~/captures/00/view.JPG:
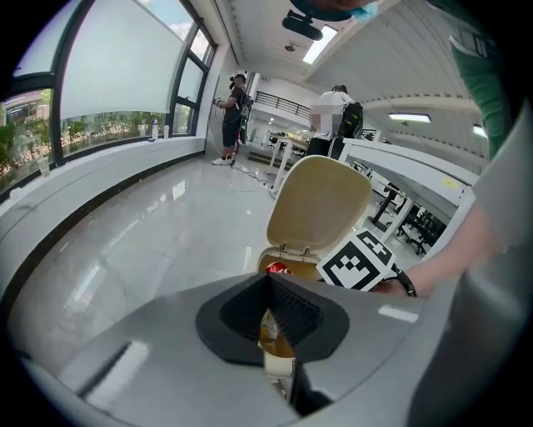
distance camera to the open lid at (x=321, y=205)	10 inches
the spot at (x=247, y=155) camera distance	144 inches
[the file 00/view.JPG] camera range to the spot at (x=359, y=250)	5 inches
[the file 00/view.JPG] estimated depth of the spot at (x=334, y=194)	9 inches
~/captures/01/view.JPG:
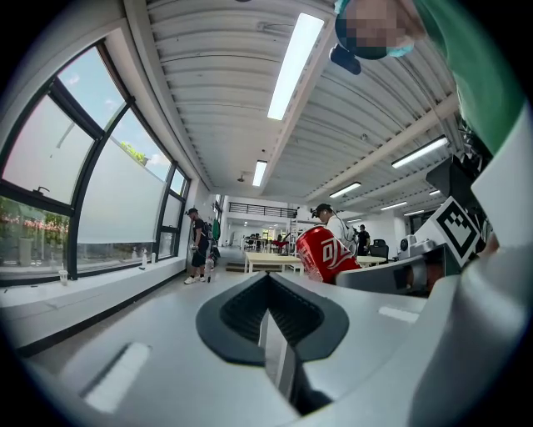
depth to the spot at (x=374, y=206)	173 inches
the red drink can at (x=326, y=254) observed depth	6 inches
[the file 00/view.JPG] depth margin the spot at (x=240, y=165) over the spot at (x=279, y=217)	86 inches
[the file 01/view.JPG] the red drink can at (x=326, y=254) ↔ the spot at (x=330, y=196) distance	164 inches
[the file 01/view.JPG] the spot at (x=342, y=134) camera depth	70 inches
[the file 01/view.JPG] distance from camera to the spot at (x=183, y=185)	120 inches
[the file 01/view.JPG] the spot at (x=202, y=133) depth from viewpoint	78 inches
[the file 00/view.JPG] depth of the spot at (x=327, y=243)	12 inches
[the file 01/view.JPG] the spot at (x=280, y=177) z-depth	141 inches
